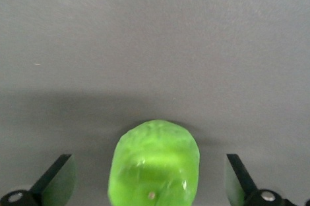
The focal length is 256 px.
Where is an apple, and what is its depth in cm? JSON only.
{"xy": [154, 181], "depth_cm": 15.9}
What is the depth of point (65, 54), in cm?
23.1
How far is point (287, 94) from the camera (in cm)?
22.8
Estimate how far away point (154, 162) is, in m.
0.162
